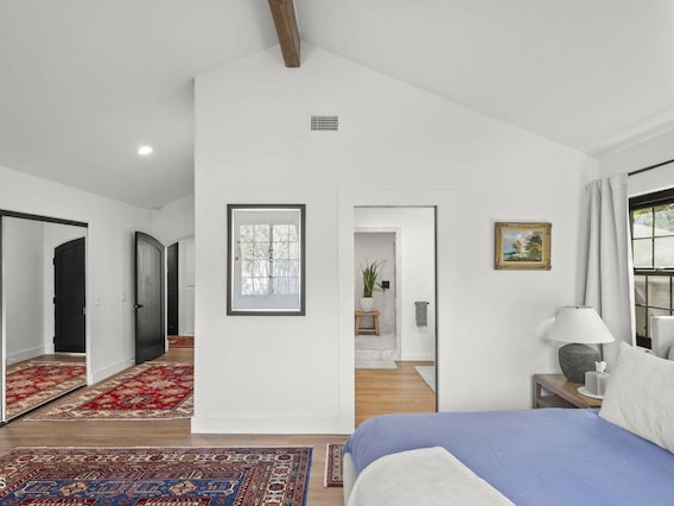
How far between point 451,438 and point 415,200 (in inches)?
81.6

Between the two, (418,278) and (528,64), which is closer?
(528,64)

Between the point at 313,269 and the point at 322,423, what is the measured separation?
131cm

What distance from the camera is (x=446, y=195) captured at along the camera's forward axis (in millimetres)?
3490

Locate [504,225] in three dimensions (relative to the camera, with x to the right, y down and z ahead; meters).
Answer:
(1.46, -0.24, 3.47)

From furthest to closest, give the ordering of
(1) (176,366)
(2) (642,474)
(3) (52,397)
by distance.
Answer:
(1) (176,366) > (3) (52,397) > (2) (642,474)

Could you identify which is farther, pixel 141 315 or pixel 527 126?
pixel 141 315

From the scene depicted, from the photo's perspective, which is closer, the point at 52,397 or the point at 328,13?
the point at 328,13

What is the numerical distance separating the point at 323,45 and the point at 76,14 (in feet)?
5.91

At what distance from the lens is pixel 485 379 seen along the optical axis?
11.5 feet

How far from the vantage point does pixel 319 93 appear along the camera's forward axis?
348 cm

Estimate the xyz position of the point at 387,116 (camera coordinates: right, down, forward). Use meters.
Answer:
(0.44, -1.19, 3.50)

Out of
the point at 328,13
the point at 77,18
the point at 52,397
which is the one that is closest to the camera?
the point at 77,18

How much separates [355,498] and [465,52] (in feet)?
9.31

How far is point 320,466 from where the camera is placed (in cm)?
286

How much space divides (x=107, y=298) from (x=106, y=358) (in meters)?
0.75

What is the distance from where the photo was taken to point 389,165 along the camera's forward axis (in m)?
3.48

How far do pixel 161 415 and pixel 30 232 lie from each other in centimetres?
216

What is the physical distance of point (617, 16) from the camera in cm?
209

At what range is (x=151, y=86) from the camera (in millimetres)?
3339

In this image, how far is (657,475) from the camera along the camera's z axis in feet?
5.15

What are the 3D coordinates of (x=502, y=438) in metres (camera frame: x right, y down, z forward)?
(0.79, 0.88, 1.90)

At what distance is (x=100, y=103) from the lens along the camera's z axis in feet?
10.7
